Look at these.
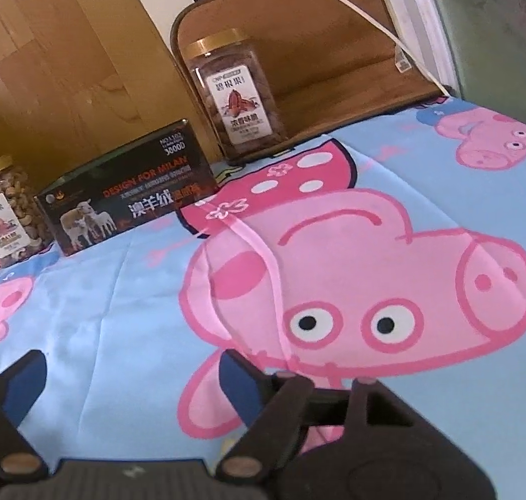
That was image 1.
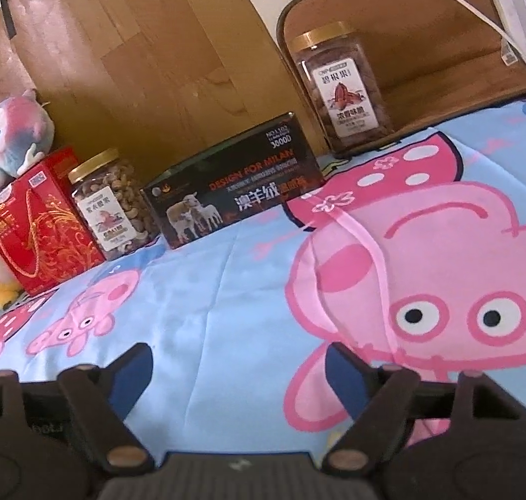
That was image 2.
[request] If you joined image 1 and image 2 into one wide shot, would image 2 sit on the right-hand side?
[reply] no
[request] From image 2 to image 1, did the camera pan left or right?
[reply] right
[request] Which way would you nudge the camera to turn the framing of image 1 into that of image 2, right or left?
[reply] left
